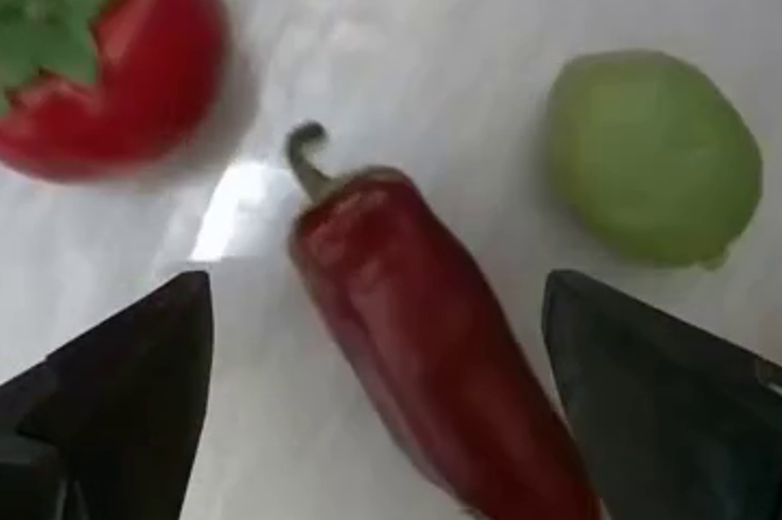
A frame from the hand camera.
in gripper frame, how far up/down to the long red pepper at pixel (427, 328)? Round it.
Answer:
3 cm down
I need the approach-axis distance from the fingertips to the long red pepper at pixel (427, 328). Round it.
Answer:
5 cm
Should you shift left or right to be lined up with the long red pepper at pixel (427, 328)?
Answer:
right
